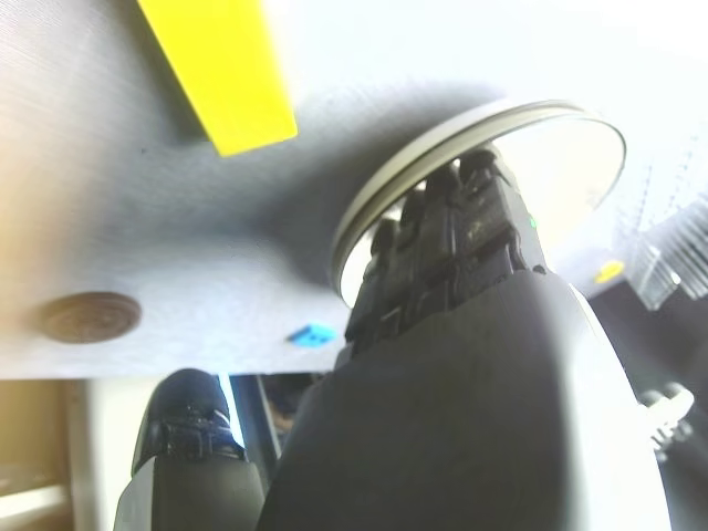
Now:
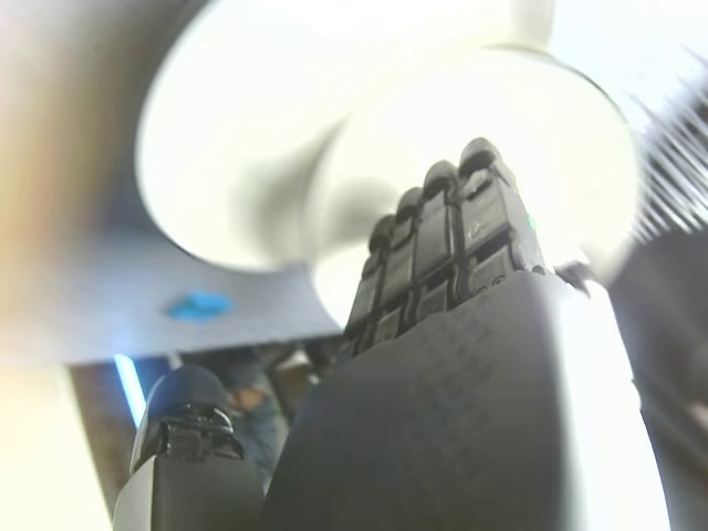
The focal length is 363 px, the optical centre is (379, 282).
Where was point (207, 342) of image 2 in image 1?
[305, 366]
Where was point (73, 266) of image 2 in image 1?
[251, 300]
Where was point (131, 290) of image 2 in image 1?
[275, 319]
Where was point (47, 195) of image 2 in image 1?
[259, 255]
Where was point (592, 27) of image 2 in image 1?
[652, 127]
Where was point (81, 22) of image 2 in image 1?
[319, 163]
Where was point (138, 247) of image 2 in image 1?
[293, 289]
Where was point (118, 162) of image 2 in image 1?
[306, 235]
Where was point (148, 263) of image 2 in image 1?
[294, 301]
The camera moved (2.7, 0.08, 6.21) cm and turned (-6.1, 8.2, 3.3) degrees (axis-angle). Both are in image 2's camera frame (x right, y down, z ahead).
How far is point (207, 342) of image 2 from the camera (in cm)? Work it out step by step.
Match in image 1: (305, 366)
Lens distortion: small
With the camera's turn undone = (305, 366) rotated by (6.1, -8.2, -3.3) degrees = (255, 334)
Parallax in x = 255 - 207 = 48 px
Pixels from centre = 255 - 379 = -124 px
Depth = (focal length * move right - pixels from centre * move ahead) / parallax = (363 * 2.7 - (-124) * 6.21) / 48 = (980.1 - (-770.04)) / 48 = 1750.14 / 48 = 36.5 cm
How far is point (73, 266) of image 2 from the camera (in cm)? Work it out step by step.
Match in image 1: (251, 300)
Lens distortion: small
With the camera's turn undone = (251, 300) rotated by (6.1, -8.2, -3.3) degrees = (189, 271)
Parallax in x = 189 - 73 = 116 px
Pixels from centre = 189 - 379 = -190 px
Depth = (focal length * move right - pixels from centre * move ahead) / parallax = (363 * 2.7 - (-190) * 6.21) / 116 = (980.1 - (-1179.9)) / 116 = 2160 / 116 = 18.6 cm
